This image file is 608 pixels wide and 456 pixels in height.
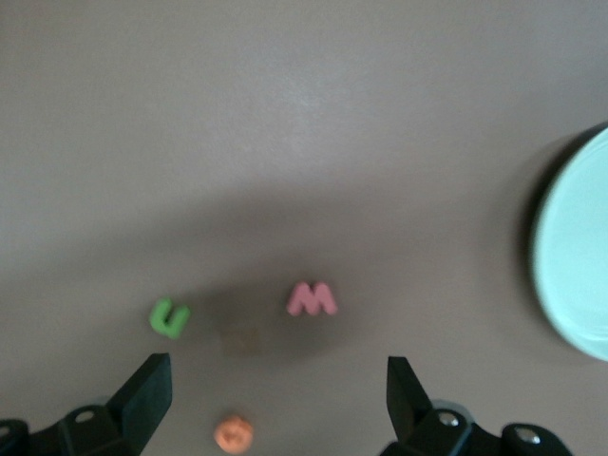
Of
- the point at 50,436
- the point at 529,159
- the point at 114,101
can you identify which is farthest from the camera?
the point at 529,159

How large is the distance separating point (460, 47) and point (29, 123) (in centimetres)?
30.7

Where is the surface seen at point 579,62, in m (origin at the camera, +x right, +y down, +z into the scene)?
(0.203, -0.125, 0.272)

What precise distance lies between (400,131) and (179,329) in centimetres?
22.0

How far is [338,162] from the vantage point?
27.1 cm

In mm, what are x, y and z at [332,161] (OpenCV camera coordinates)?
(20, -50, 270)

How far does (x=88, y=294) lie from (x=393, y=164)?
0.247 metres

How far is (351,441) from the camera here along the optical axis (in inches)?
12.21

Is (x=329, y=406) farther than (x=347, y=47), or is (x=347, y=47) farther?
(x=329, y=406)

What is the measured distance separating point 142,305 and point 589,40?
387 mm

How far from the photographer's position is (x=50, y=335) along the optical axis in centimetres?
27.5

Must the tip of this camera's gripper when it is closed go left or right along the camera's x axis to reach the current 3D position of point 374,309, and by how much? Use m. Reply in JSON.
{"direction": "right", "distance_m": 0.065}

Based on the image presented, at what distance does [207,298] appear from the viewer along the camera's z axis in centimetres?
28.0

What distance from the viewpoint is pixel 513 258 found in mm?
293

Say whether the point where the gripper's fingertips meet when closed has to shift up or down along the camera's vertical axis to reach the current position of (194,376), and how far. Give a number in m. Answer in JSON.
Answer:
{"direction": "down", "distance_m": 0.057}

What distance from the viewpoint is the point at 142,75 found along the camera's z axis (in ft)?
0.821

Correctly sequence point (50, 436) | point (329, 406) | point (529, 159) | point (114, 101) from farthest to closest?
point (329, 406) > point (529, 159) > point (114, 101) > point (50, 436)

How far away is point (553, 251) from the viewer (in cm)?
28.7

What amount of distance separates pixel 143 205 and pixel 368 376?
221 mm

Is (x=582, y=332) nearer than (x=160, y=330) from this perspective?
No

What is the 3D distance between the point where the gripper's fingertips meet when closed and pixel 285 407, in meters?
0.161

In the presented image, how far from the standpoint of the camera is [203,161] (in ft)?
0.863

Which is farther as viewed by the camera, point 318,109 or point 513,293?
point 513,293

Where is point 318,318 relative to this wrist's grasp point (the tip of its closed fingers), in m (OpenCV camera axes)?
(0.021, 0.011, 0.126)

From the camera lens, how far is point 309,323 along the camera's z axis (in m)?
0.290

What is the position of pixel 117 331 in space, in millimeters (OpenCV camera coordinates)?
(-144, 78, 278)

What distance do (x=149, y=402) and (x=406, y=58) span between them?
260mm
